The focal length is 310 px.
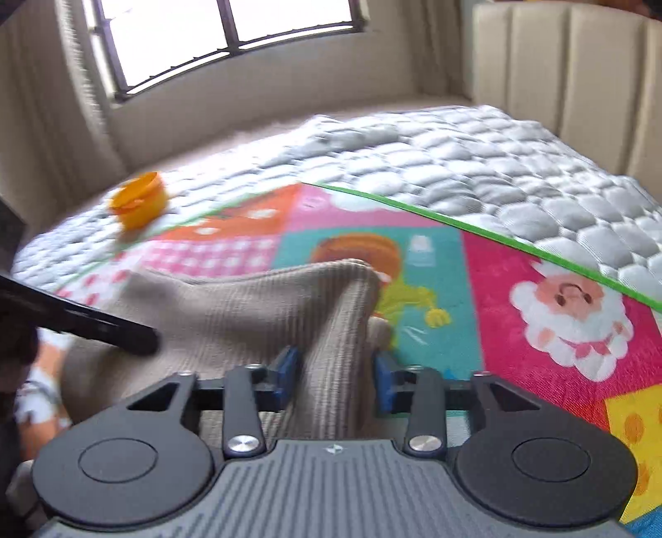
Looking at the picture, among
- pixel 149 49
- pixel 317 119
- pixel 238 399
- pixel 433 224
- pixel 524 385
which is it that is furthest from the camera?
pixel 149 49

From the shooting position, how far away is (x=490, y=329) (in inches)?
8.29

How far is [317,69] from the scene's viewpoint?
1234 mm

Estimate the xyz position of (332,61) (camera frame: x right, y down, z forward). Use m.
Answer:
(-0.011, -1.052, 1.217)

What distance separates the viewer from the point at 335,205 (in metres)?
0.365

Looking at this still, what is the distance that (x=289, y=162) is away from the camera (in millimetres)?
538

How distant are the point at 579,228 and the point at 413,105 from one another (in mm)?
1127

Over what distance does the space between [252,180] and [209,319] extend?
41.7cm

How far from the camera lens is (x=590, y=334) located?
17.9 cm

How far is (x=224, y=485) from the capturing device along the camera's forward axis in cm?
4.3

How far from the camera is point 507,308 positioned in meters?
0.220

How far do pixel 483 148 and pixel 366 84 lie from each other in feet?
3.742

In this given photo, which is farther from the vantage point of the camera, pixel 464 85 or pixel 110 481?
pixel 464 85

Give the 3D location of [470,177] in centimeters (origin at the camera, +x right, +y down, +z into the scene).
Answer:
(18.5, -14.2, 37.8)

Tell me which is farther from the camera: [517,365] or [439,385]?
[517,365]

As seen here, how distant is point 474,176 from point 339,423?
385mm

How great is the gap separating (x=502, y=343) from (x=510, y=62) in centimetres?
70.9

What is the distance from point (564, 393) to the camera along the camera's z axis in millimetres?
157

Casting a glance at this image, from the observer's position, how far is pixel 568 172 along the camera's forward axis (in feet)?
1.205

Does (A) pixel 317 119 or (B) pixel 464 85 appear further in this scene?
(B) pixel 464 85

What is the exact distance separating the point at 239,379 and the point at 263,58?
155.7 cm

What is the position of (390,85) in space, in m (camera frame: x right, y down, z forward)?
(0.281, -0.984, 1.314)

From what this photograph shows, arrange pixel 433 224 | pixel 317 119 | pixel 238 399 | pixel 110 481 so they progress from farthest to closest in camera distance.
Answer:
pixel 317 119 → pixel 433 224 → pixel 238 399 → pixel 110 481
